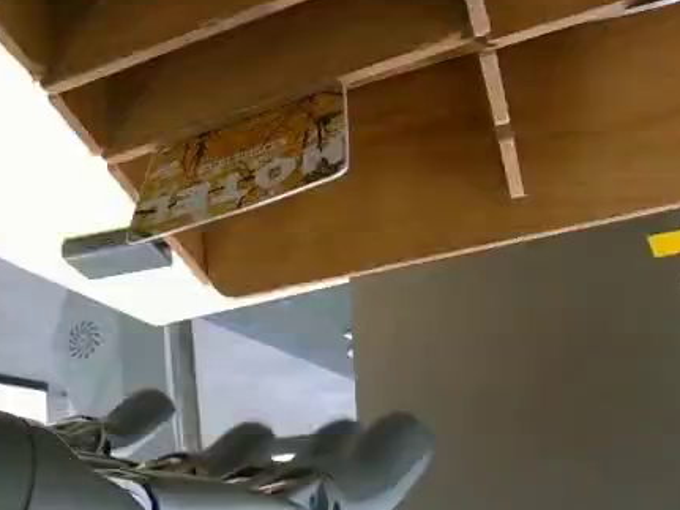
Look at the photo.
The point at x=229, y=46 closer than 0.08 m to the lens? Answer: No
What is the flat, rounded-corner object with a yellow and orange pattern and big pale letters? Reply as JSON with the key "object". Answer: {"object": "printed card"}
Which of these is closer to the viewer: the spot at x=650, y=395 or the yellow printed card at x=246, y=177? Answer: The yellow printed card
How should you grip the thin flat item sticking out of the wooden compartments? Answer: Pinch it gently by its exposed edge
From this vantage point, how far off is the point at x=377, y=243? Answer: 0.207 m
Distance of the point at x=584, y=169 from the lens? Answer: 0.199 m
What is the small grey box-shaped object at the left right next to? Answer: A corner of the printed card
